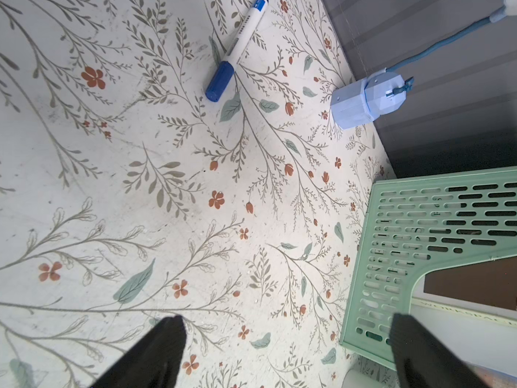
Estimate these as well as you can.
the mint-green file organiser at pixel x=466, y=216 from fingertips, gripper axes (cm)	23.9 to the right, then 8.9 down, then 21.1 forward
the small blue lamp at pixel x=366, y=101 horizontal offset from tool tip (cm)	11.6 to the right
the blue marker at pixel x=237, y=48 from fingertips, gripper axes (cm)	4.7 to the left, then 9.3 up, then 22.1 forward
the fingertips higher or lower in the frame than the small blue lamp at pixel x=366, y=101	lower
